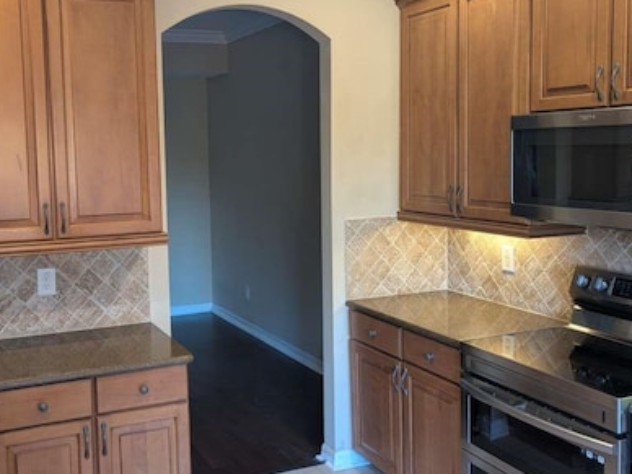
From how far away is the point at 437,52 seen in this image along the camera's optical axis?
3471 millimetres

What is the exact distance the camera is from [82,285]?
122 inches

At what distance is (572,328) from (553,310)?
0.24m

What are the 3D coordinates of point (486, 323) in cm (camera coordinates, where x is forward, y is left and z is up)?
(334, -73, -37)

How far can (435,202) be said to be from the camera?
3.56 m

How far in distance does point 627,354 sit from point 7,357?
229 cm

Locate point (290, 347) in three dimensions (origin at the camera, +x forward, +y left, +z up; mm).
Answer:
(5900, 203, -868)

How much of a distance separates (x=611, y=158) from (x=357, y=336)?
1.57 m

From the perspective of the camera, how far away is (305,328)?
5.65 m

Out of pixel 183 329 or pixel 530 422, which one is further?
pixel 183 329

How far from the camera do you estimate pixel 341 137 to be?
3.69 meters

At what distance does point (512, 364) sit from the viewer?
9.10 feet

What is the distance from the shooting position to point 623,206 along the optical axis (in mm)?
2576

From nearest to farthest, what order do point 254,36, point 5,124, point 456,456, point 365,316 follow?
point 5,124 → point 456,456 → point 365,316 → point 254,36

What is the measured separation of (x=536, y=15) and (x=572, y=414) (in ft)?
4.73

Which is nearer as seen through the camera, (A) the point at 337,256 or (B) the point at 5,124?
(B) the point at 5,124

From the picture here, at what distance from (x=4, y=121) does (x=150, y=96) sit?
552 millimetres

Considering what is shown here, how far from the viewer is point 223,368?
5550mm

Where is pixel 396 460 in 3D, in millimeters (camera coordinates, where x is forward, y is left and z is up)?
(3508, -363, -1021)

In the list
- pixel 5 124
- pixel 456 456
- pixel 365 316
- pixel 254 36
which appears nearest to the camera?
pixel 5 124

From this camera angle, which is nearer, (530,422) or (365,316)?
(530,422)

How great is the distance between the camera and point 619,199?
2.59m

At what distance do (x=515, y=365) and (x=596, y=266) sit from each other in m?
0.72
